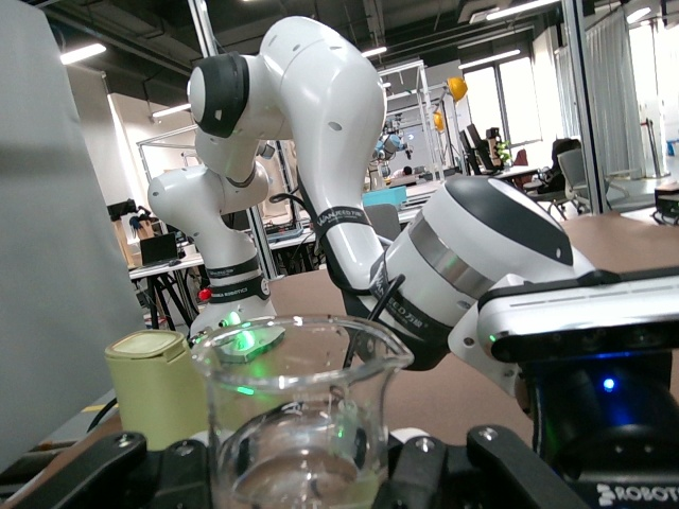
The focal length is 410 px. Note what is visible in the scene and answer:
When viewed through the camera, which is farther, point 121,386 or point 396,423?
point 396,423

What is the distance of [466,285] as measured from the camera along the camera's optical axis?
0.307m

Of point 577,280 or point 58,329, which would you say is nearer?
point 577,280

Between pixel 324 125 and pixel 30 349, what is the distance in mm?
1266

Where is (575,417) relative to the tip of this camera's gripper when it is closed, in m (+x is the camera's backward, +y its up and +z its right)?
(-0.043, -0.022, 0.130)

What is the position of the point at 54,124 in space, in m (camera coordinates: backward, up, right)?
(-1.458, 0.472, -1.030)

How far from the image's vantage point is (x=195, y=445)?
0.368 feet

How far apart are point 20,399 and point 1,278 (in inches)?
13.80

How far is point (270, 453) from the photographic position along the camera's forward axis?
0.098 m

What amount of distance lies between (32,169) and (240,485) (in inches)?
64.03

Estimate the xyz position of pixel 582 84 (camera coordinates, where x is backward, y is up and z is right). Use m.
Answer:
(-1.264, 0.535, 0.750)

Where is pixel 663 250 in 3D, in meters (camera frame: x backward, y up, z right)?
(-0.864, 0.011, 0.685)

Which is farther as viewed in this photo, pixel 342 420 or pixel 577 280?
pixel 577 280

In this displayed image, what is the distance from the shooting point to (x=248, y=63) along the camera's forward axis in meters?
0.530

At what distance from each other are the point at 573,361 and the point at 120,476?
21.1 cm

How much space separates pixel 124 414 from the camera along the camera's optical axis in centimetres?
26.1

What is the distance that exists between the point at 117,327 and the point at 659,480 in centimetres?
172.3

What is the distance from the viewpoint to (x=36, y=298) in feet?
4.134

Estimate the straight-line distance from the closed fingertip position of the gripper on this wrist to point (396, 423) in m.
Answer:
0.383

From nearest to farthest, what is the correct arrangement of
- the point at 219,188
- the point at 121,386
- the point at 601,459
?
the point at 601,459, the point at 121,386, the point at 219,188

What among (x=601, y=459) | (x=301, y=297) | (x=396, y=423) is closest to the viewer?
(x=601, y=459)

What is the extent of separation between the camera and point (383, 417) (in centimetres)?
11.1

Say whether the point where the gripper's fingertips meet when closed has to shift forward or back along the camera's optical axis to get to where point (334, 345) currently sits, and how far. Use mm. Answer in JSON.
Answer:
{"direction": "back", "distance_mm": 21}

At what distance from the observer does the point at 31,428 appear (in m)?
1.180

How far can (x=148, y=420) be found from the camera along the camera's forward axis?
258 millimetres

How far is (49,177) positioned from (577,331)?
166.5cm

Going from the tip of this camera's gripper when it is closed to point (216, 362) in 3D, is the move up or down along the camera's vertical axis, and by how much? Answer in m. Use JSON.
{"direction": "up", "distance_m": 0.028}
